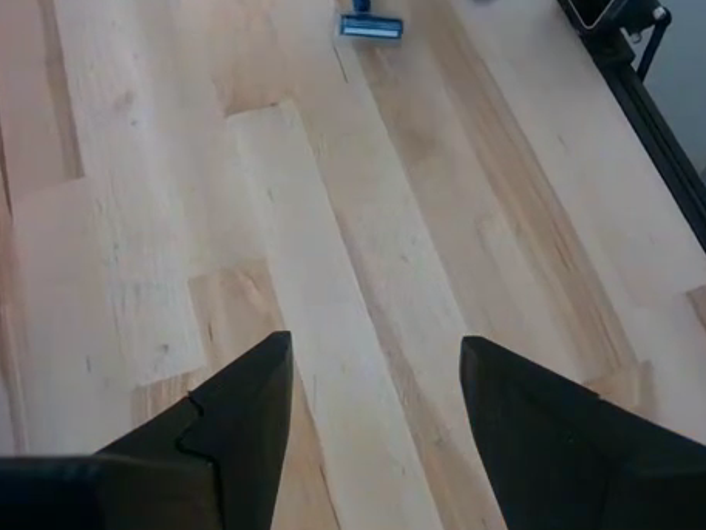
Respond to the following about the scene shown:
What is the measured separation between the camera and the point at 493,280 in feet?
0.906

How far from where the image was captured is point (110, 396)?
24.7 cm

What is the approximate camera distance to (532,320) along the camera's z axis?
0.886ft

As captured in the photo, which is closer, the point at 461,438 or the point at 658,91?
the point at 461,438

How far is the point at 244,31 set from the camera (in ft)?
1.057

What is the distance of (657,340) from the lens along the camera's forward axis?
270mm

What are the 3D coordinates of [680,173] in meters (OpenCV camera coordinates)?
(0.194, -0.054, 0.303)

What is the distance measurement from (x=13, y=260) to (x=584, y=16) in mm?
371

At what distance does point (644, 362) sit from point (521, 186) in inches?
4.53

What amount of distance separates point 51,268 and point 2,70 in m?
0.143

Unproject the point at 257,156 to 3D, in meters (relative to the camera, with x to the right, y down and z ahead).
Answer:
(-0.057, -0.064, 0.293)

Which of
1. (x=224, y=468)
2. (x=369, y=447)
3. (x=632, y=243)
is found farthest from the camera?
(x=632, y=243)

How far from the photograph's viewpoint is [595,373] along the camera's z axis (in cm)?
26.3

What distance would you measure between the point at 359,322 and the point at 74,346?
14.9cm

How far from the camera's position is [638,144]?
308mm

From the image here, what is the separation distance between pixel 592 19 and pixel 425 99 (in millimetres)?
116

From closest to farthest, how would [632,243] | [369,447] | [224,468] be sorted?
[224,468]
[369,447]
[632,243]

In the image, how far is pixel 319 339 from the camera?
26.1cm

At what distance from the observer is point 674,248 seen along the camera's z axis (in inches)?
11.34

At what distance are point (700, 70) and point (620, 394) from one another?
0.223 m

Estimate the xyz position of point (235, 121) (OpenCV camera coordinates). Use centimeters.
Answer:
(-7.1, -8.7, 30.0)

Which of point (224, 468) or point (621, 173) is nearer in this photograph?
point (224, 468)

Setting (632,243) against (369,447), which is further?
(632,243)
